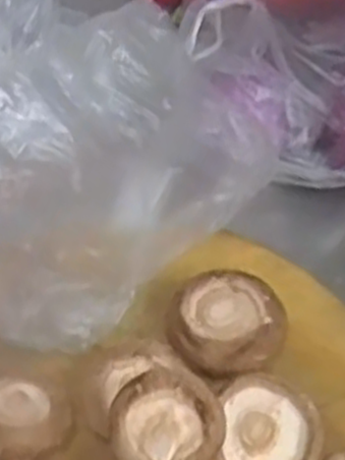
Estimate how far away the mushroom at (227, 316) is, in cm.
52.1
